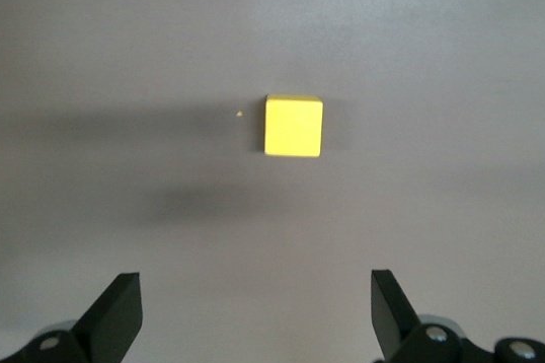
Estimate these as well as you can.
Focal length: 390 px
how much do we shift the wrist sideways to center the fingers on the yellow block
[cm] Use signs: + is left.

-2.3

how much up/down does the arm need to go, in the end effector's frame, to face the yellow block straight on
[cm] Positive means up.

+5.6

How much more must the gripper move forward for its fingers to be level with the yellow block? [cm]

17.9

